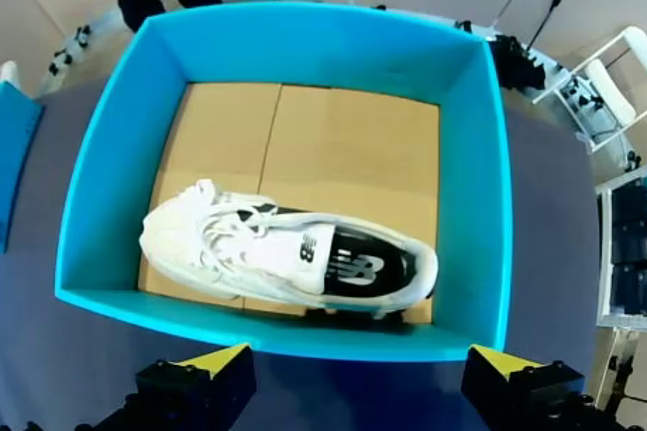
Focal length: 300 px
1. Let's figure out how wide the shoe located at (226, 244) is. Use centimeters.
7 cm
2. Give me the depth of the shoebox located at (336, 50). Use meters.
0.28 m
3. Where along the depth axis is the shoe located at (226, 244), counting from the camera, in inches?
9 in
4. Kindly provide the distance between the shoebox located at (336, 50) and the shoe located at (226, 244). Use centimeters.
23 cm
